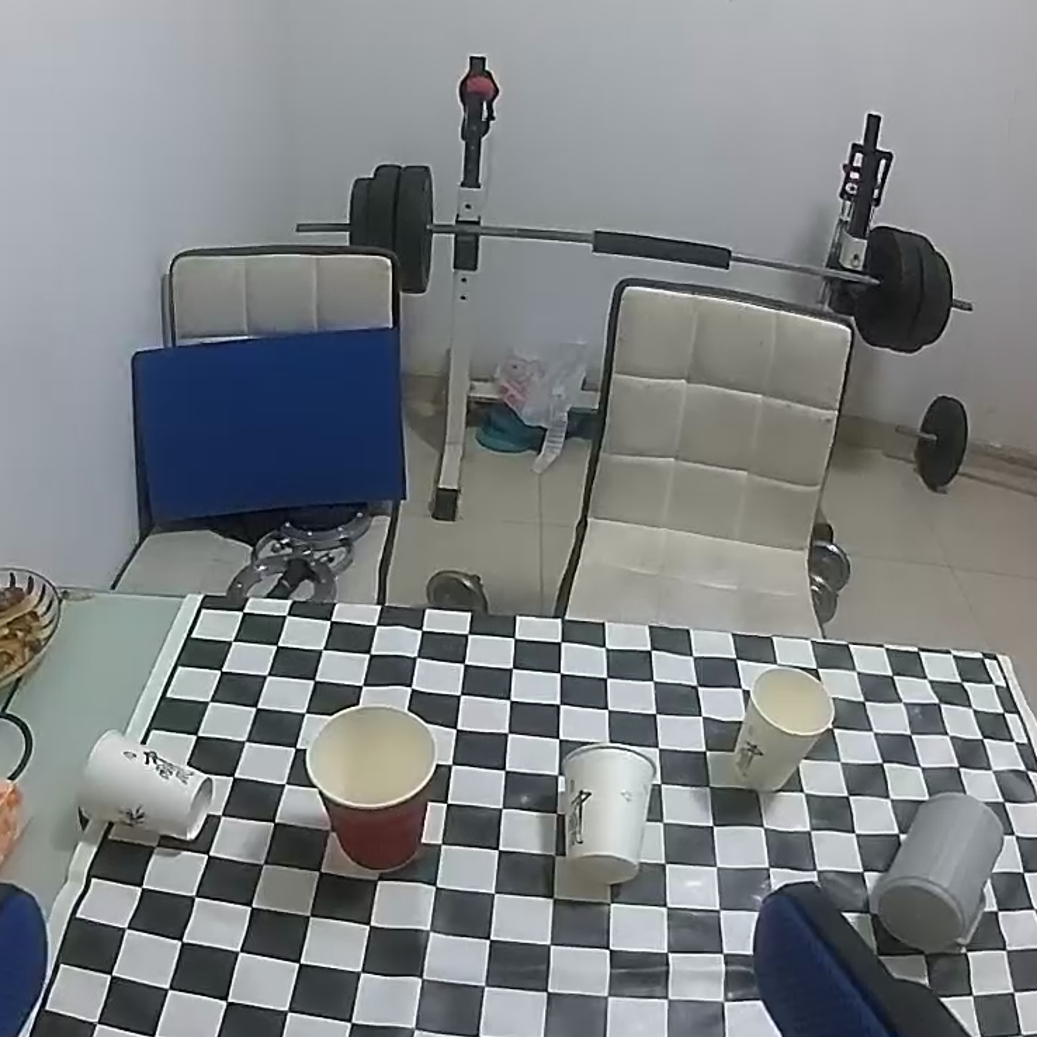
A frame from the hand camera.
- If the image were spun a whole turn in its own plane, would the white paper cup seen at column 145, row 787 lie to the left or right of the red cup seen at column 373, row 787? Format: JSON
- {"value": "left"}
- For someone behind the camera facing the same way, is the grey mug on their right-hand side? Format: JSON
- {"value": "yes"}
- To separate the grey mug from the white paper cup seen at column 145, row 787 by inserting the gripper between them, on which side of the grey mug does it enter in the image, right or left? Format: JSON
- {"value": "left"}
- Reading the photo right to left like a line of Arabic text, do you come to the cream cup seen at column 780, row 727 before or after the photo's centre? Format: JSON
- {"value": "before"}
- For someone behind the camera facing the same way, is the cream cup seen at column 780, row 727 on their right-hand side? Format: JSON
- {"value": "yes"}
